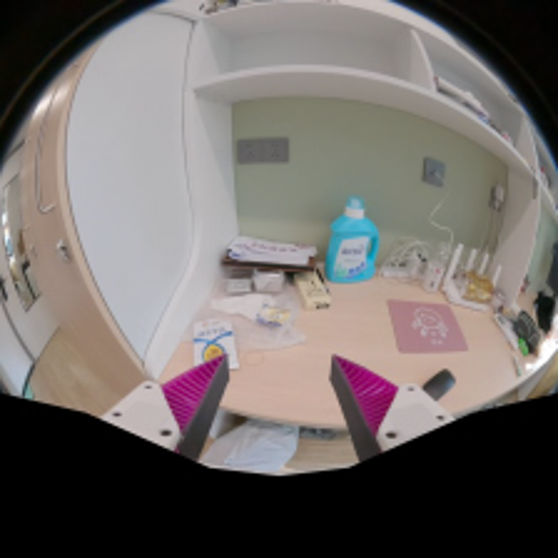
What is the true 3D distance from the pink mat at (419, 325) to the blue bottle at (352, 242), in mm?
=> A string stretched from the pink mat at (419, 325) to the blue bottle at (352, 242) would measure 321 millimeters.
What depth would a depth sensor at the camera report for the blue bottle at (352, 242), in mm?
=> Relative to the camera, the blue bottle at (352, 242) sits at a depth of 624 millimeters.
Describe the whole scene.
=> A wide-angle view shows a light wooden desk against a pale green wall, with white shelves above it. Papers, plastic packaging, a blue bottle, a pink mat and a white device with antennas are spread across the desktop. Two gripper jaws with magenta inner surfaces reach in from the bottom of the view.
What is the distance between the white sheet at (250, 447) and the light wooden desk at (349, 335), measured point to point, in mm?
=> In the real scene, the white sheet at (250, 447) and the light wooden desk at (349, 335) are separated by 595 millimeters, point to point.
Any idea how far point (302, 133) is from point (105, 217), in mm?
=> The segment joining point (302, 133) and point (105, 217) has a length of 604 millimeters.
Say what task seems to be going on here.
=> A two-jawed gripper is held open in front of a cluttered desk, perhaps to pick up or tidy something.
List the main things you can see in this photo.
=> Desk, blue bottle, pink mat, papers, plastic bag, router, shelves, gripper jaws
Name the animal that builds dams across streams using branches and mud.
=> The beaver
